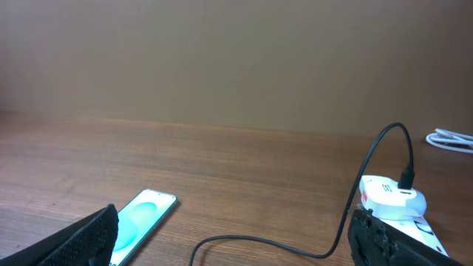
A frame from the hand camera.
How far do I shift left or right to line up with the phone at [148, 207]?
left: 13 centimetres

How much does the wrist need to advance for the fingertips to be even with the phone at [148, 207]?
21 centimetres

